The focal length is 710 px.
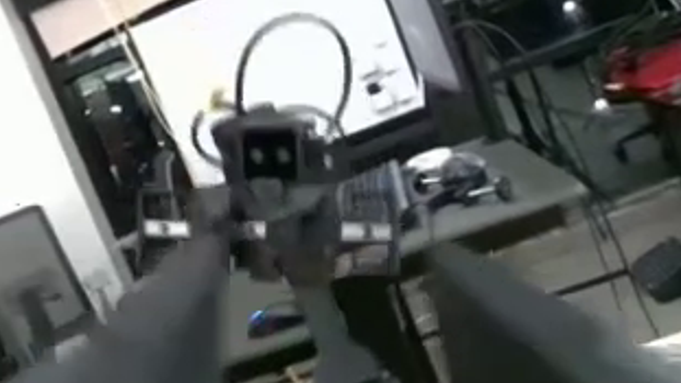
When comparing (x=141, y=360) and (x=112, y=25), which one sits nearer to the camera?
(x=141, y=360)

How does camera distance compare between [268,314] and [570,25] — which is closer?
[268,314]

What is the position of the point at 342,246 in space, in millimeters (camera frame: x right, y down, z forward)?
(0, 37, 498)

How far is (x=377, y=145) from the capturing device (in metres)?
3.446

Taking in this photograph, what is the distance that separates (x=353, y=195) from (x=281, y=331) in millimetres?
756

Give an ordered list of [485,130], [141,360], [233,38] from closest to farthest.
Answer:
[141,360] → [485,130] → [233,38]

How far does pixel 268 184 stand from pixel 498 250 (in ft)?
2.282

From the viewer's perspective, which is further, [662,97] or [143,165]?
[143,165]

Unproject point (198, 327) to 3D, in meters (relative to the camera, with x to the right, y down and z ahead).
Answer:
(-0.016, 0.015, 0.077)

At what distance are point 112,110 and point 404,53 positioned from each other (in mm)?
1569

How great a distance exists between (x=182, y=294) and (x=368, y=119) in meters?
3.377

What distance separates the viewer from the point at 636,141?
3709 millimetres

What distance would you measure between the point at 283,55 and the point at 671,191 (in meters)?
2.028

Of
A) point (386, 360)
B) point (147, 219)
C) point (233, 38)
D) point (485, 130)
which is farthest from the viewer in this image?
point (233, 38)

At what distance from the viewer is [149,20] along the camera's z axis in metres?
3.472

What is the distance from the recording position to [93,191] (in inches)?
147.13

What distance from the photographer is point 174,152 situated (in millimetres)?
3572

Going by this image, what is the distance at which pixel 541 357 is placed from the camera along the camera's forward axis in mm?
75

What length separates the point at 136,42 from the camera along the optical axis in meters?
3.485

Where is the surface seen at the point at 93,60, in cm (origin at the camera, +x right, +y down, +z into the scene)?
(-132.2, -70.0, 364.9)

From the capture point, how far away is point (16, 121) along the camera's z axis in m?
3.466

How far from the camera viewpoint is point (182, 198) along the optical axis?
51.5cm

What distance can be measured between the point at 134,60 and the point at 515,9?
1952 millimetres
